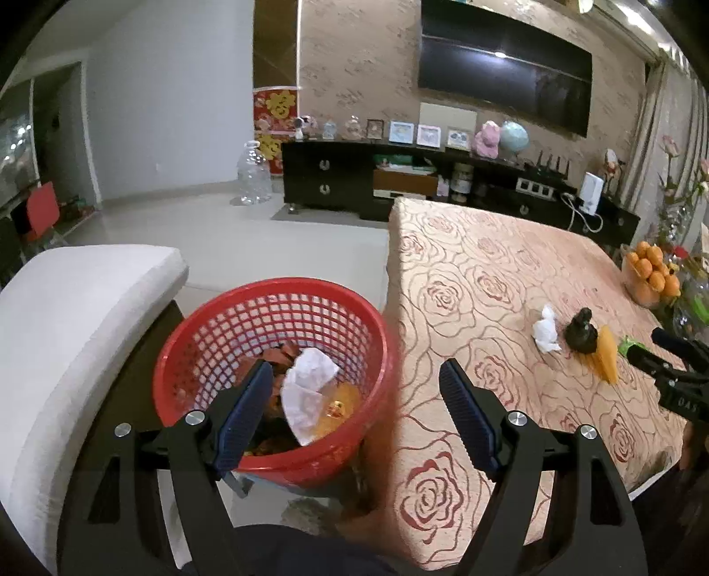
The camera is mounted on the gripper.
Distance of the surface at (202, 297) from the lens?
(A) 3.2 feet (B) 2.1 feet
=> A
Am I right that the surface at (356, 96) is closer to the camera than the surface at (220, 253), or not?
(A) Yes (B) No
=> B
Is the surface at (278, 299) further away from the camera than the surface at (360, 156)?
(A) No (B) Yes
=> A
